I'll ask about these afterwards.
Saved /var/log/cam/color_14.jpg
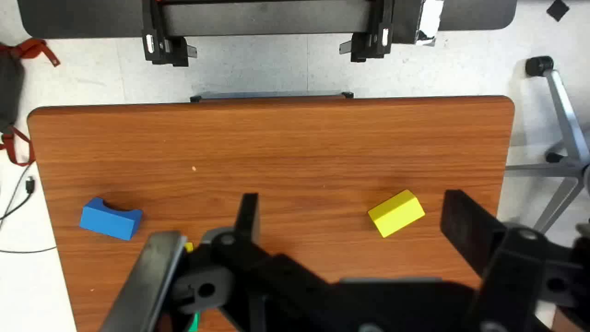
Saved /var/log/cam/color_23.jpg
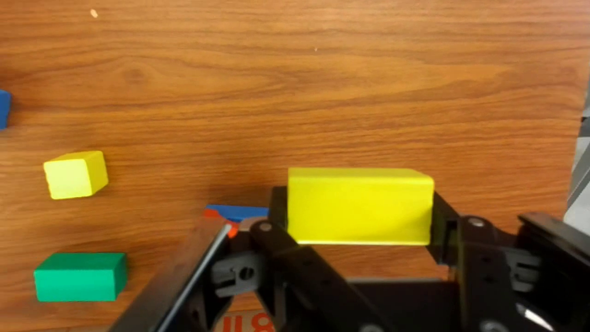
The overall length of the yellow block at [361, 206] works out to 2.4 inches.
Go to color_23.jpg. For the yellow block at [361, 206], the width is 1.4 inches.
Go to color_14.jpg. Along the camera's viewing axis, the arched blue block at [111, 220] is 15.9 inches out.
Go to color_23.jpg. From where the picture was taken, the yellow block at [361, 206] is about 5.7 inches away.
